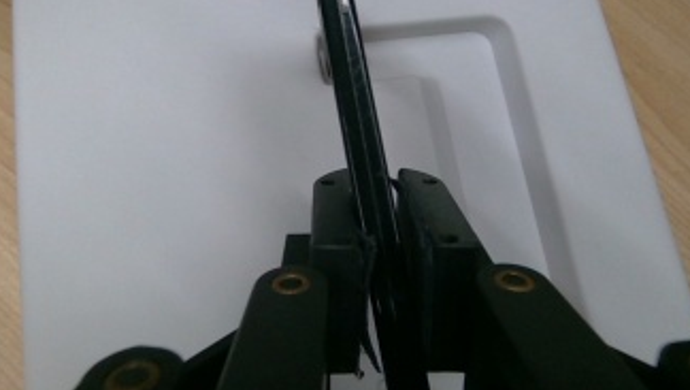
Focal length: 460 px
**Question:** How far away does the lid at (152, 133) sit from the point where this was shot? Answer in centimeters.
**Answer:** Approximately 12.6 centimeters.

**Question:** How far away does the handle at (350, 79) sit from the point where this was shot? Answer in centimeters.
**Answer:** Approximately 8.2 centimeters.

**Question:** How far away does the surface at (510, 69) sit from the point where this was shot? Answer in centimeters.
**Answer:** Approximately 14.2 centimeters.

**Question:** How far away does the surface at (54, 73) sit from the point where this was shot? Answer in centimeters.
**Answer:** Approximately 12.4 centimeters.

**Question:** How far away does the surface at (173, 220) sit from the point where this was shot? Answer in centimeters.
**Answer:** Approximately 12.4 centimeters.

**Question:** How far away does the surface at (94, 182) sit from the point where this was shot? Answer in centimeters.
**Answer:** Approximately 12.2 centimeters.

